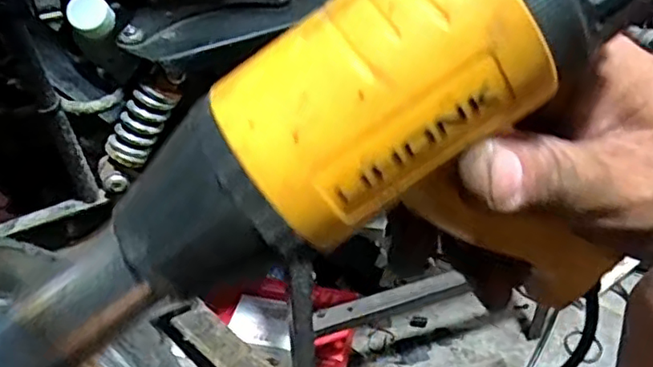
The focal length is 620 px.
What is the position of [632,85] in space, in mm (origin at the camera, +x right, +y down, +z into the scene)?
(97, -31, 196)

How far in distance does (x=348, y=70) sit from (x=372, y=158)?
2.3cm

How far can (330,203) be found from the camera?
164 mm

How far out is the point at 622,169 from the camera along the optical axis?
18.4 cm

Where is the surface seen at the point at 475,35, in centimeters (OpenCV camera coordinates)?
(3.7, -3.7, 15.2)

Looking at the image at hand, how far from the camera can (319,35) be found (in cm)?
16.3

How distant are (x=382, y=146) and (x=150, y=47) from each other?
0.361 metres

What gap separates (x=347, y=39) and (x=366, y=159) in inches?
1.23

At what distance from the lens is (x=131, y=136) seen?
510mm

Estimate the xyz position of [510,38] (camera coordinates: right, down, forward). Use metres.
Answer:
(0.046, -0.036, 0.153)

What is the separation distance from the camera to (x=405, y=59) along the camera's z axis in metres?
0.154

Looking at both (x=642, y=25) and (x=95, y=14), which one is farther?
(x=642, y=25)

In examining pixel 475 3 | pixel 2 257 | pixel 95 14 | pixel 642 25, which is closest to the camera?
pixel 475 3

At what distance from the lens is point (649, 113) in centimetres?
19.3

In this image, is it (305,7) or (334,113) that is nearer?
(334,113)

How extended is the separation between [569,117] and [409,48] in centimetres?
7.3

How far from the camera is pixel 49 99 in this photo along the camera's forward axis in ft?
1.517

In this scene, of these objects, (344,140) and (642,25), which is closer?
(344,140)

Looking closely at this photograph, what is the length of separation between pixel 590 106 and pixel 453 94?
68 mm

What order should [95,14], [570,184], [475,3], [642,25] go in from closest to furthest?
[475,3]
[570,184]
[95,14]
[642,25]

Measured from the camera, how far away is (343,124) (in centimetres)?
15.8

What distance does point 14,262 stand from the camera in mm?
313
